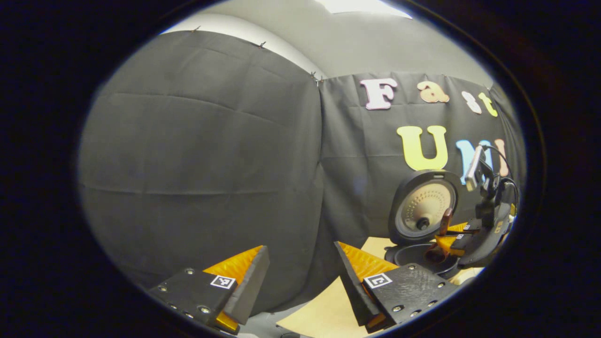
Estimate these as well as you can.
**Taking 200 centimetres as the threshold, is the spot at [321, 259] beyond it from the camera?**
Nope.

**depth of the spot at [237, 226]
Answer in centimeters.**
56 centimetres.

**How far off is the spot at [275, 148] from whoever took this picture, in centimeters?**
77 centimetres.

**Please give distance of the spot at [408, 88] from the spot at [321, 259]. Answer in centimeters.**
167 centimetres.

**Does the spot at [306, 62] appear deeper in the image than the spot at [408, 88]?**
Yep.

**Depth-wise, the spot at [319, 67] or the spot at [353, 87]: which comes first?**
The spot at [353, 87].

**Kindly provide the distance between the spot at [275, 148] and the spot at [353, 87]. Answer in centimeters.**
91 centimetres.

